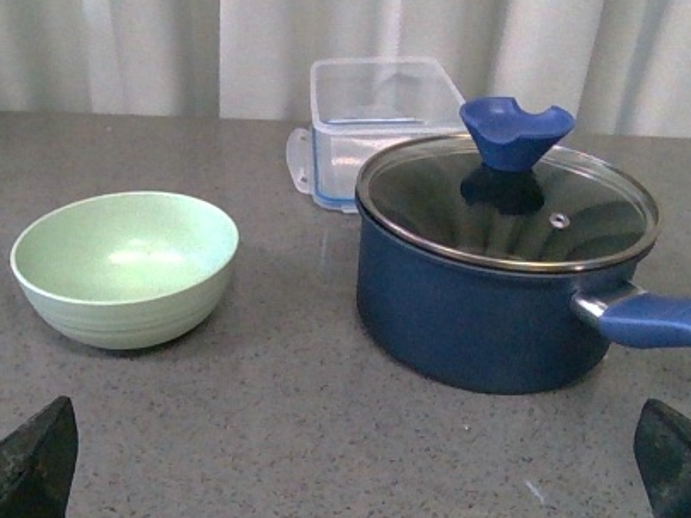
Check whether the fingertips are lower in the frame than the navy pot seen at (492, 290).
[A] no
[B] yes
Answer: [B] yes
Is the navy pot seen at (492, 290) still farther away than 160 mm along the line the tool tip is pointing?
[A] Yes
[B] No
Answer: [A] Yes
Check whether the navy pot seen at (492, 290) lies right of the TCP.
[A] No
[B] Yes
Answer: [B] Yes
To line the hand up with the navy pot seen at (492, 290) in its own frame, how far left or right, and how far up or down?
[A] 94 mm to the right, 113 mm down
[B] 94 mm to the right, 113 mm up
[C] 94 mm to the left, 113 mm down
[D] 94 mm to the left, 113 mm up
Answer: [A] 94 mm to the right, 113 mm down
